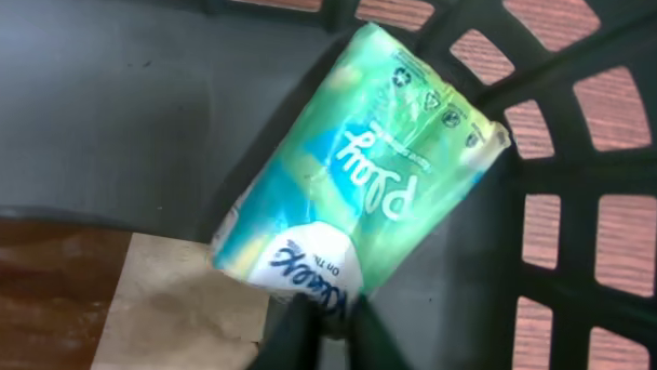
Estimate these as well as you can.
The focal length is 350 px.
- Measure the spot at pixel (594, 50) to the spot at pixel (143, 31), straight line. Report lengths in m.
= 0.118
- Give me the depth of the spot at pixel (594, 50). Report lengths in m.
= 0.074
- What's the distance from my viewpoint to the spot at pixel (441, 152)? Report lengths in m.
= 0.088
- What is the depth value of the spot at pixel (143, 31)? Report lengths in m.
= 0.105
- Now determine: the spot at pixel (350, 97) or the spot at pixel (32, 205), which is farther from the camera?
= spot at pixel (32, 205)
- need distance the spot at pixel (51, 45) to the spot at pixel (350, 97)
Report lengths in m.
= 0.092
